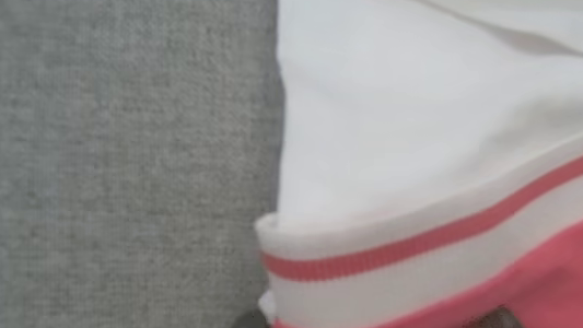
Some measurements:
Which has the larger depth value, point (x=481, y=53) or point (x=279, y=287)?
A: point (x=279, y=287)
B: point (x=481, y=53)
B
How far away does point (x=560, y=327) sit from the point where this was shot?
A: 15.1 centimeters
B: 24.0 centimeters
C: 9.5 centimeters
C
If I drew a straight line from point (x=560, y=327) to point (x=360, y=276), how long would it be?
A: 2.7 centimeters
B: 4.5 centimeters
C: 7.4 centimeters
B
